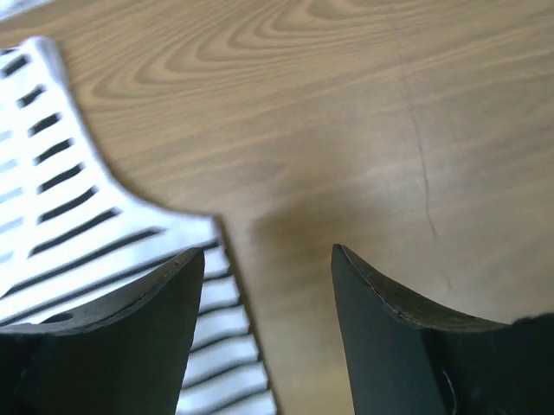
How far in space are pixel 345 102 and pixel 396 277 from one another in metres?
0.101

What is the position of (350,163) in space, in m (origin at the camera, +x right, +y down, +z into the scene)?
(0.040, -0.026, 0.190)

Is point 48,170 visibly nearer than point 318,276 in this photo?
No

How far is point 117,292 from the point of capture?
94mm

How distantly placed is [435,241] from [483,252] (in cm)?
2.5

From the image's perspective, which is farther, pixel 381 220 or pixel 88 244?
pixel 88 244

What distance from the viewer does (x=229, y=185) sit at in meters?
0.201

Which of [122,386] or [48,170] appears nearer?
[122,386]

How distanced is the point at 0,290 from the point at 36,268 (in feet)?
0.108

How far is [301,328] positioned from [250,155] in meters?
0.105

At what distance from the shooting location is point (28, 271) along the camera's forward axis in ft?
0.735

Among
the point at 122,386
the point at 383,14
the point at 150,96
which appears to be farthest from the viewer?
the point at 150,96

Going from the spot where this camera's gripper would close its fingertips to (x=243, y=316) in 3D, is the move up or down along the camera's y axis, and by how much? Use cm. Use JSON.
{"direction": "down", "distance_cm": 4.4}

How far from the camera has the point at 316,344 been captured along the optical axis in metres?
0.198

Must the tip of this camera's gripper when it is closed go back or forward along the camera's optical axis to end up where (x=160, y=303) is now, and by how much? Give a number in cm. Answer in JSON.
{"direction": "back", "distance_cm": 5.3}

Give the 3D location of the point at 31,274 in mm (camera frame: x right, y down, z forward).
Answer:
(-164, 43, 224)

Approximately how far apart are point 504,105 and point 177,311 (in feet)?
0.611

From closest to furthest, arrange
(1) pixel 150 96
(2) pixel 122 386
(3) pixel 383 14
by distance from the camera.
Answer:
(2) pixel 122 386 → (3) pixel 383 14 → (1) pixel 150 96

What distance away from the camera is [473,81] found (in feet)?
0.584

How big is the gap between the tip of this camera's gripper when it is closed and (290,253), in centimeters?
5.0

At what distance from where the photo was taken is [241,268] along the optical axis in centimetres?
20.2

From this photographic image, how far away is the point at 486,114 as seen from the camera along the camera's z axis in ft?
0.584

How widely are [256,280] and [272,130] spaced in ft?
0.288

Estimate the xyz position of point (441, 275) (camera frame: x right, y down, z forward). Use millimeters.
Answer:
(89, 36, 186)

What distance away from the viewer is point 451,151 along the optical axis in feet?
0.596

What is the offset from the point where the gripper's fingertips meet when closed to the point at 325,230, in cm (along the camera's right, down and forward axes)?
(3.2, -0.8, 4.4)

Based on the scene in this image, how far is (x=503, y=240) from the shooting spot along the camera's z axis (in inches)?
7.08
